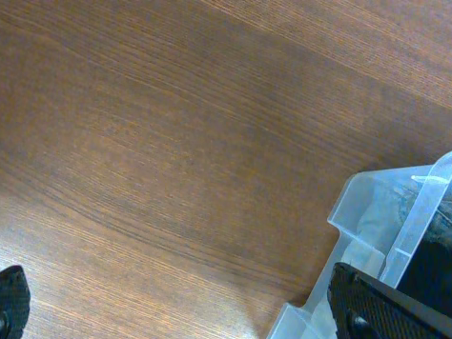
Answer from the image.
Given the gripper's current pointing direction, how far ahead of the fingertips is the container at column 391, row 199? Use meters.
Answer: 0.170
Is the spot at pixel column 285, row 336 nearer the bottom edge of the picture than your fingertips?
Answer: yes
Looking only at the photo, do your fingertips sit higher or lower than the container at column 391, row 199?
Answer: lower
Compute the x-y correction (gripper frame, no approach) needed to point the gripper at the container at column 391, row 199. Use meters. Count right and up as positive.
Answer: [0.192, -0.073]
